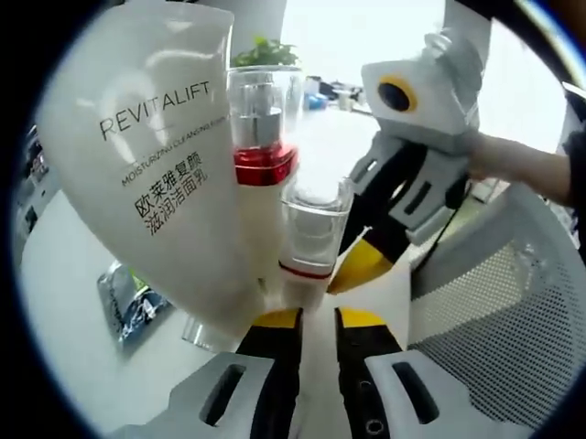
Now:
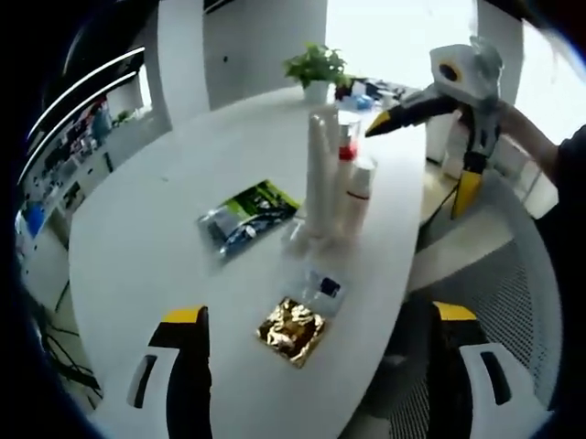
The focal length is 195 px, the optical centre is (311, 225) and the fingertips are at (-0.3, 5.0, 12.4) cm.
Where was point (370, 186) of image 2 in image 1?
[330, 250]
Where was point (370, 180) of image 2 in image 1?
[329, 237]
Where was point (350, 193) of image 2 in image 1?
[288, 267]
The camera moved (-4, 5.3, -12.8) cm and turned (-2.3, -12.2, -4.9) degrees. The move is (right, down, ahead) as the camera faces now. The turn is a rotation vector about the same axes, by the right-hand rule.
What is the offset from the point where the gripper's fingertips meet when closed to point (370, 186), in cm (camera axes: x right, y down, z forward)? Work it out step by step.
In image 1: (330, 250)
Lens distortion: small
Without the rotation = (330, 250) rotated by (2.3, 12.2, 4.9) degrees = (371, 246)
Shift in y = 246 - 186 = 60 px
Pixels from centre = 246 - 225 = 21 px
Depth = (focal length × move down - pixels from centre × move ahead) / shift = (195 × 5.3 - 21 × (-12.8)) / 60 = (1033.5 - (-268.8)) / 60 = 1302.3 / 60 = 21.7 cm
Right of the camera ≈ 6.8 cm
Down from the camera ≈ -4.6 cm
Offset = (right, down, depth) - fingertips = (6.8, -4.6, 21.7) - (-0.3, 5.0, 12.4) = (7.1, -9.6, 9.3) cm
Would the fingertips close on that exact spot? no
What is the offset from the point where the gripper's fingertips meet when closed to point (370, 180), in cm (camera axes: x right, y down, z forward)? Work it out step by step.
In image 1: (329, 237)
Lens distortion: small
Without the rotation = (329, 237) rotated by (2.3, 12.2, 4.9) degrees = (371, 233)
Shift in y = 233 - 180 = 53 px
Pixels from centre = 233 - 225 = 8 px
Depth = (focal length × move down - pixels from centre × move ahead) / shift = (195 × 5.3 - 8 × (-12.8)) / 53 = (1033.5 - (-102.4)) / 53 = 1135.9 / 53 = 21.4 cm
Right of the camera ≈ 6.7 cm
Down from the camera ≈ -5.2 cm
Offset = (right, down, depth) - fingertips = (6.7, -5.2, 21.4) - (-0.3, 5.0, 12.4) = (7.0, -10.2, 9.0) cm
Would the fingertips close on that exact spot? no
